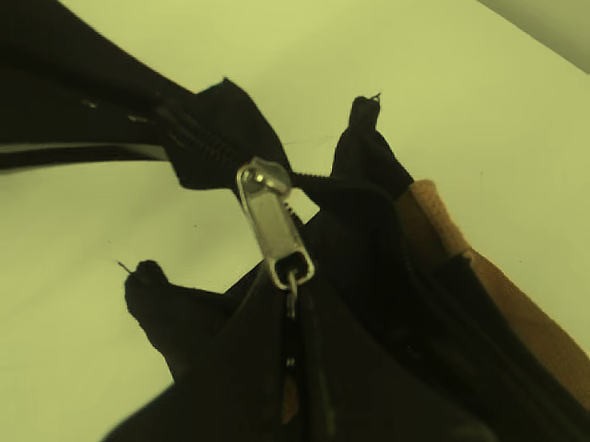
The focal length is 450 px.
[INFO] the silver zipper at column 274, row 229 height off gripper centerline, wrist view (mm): 22 up
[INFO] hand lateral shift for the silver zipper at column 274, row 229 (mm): 4 left
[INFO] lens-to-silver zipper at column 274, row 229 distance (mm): 110
